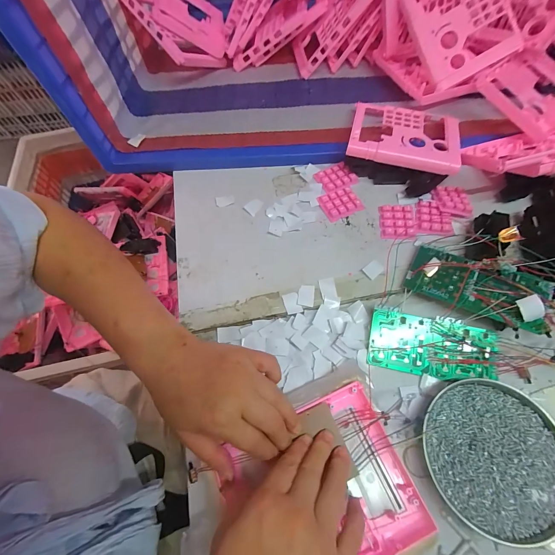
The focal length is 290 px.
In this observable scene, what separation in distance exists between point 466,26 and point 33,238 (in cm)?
65.3

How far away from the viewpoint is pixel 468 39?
51.0 centimetres

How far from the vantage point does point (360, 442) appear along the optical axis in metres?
0.28

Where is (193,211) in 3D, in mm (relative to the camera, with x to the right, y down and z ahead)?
(-133, -105, 458)

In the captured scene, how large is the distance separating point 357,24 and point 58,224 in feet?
1.89

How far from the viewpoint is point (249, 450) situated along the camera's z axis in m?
0.24

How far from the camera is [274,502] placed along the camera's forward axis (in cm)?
20.4

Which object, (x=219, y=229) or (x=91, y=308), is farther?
(x=219, y=229)

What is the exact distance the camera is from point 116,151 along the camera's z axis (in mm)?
488

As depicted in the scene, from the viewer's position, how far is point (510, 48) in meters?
0.44

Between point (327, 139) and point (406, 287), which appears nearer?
point (406, 287)

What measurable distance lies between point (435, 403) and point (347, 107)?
18.87 inches

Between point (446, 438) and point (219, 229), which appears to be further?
point (219, 229)

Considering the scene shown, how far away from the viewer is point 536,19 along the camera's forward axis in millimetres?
445

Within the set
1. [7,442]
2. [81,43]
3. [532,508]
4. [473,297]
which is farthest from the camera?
[81,43]

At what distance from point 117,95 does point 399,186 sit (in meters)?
0.50

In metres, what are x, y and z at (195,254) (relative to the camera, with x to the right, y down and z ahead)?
(-0.118, -0.033, 0.417)

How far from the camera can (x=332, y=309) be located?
0.37 meters

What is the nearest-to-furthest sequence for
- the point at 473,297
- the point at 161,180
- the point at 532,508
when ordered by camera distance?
the point at 532,508
the point at 473,297
the point at 161,180

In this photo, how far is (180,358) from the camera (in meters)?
0.26

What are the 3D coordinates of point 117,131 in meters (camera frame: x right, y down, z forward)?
(-0.272, -0.249, 0.492)

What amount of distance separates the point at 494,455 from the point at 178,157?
57.8cm

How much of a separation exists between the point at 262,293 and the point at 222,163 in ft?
0.83
